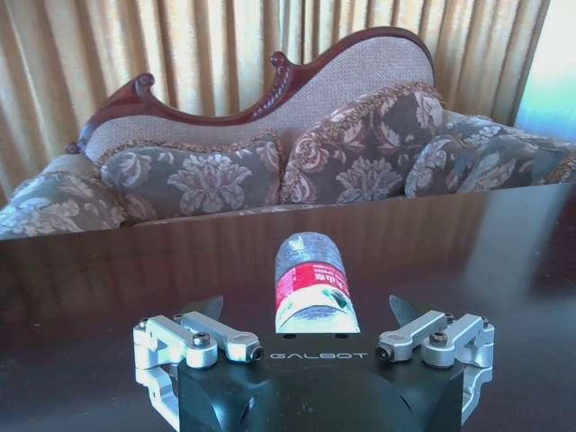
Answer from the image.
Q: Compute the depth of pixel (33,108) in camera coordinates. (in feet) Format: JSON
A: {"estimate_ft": 6.1}
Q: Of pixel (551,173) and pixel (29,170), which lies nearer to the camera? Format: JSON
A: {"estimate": "pixel (551,173)"}
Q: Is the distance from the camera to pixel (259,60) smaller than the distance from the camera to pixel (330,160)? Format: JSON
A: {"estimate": false}
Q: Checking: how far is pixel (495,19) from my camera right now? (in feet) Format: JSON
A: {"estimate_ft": 7.6}
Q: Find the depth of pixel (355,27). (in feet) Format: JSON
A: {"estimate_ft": 6.8}
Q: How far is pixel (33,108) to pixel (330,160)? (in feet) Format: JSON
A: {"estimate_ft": 5.2}
